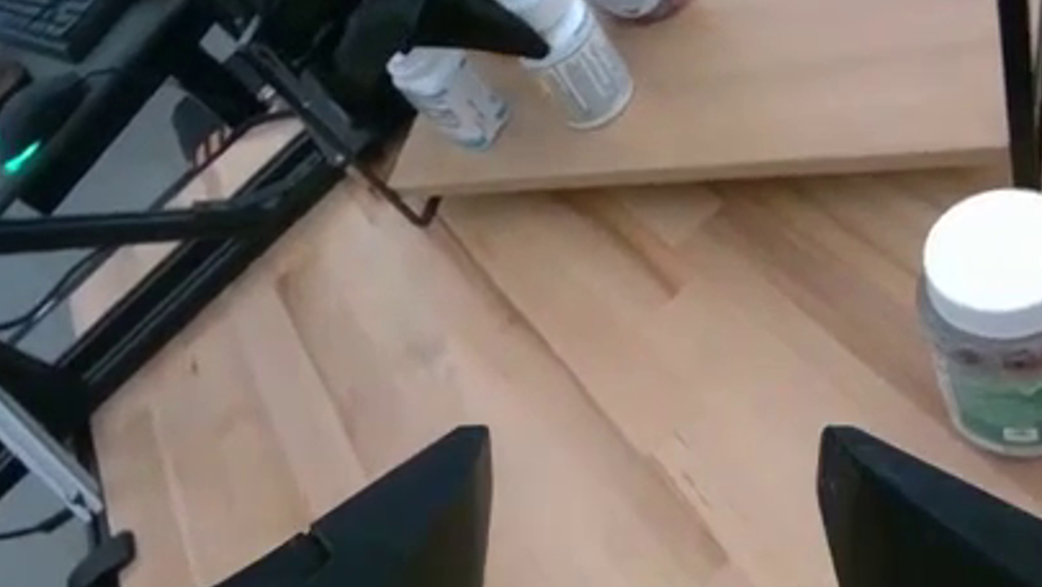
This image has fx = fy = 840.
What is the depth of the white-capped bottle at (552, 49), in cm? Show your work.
True size: about 4.8 cm
Edges: (525, 68), (595, 21)
Size in pixels = sqrt((595 - 525)^2 + (68 - 21)^2) = 84 px
Depth = focal length * true size / size in pixels = 840 * 4.8 / 84 = 48.0 cm
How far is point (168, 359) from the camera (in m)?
0.688
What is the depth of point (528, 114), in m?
0.552
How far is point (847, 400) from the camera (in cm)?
40.0
